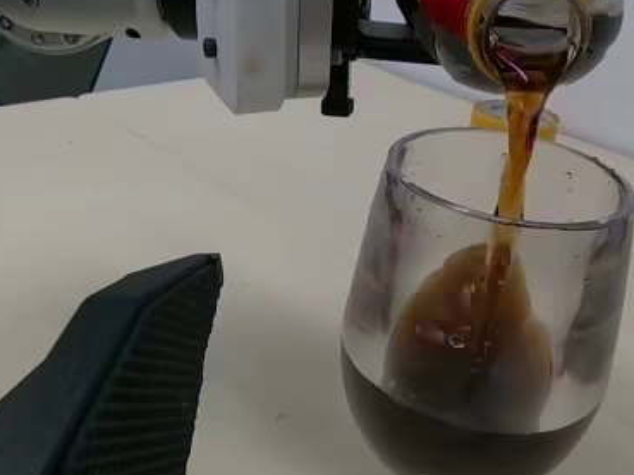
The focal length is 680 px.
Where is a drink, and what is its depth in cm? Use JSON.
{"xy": [451, 460], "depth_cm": 15.7}
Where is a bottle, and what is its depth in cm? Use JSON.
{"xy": [512, 2], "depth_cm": 15.7}
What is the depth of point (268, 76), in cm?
19.9
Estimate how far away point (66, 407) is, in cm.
6.2
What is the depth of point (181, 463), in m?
0.081
